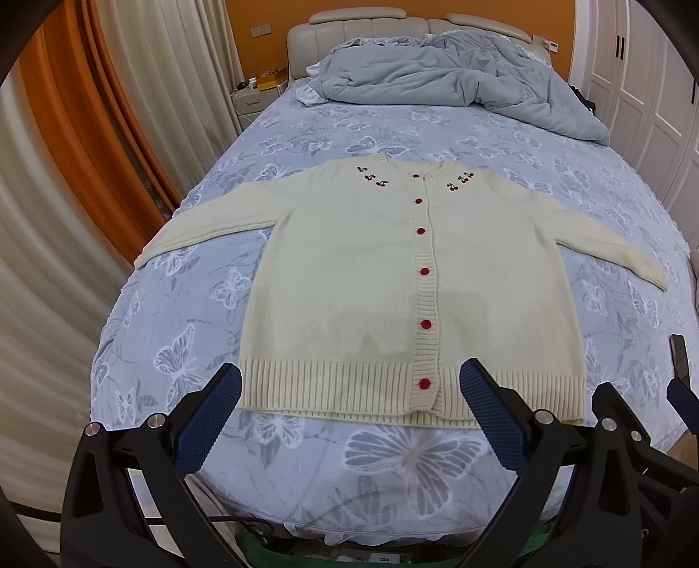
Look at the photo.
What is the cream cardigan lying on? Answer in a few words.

On the bed

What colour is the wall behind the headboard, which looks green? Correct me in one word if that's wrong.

Orange

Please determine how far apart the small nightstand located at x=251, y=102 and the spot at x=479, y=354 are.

199.9 centimetres

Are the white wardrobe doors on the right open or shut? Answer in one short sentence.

The wardrobe doors are shut.

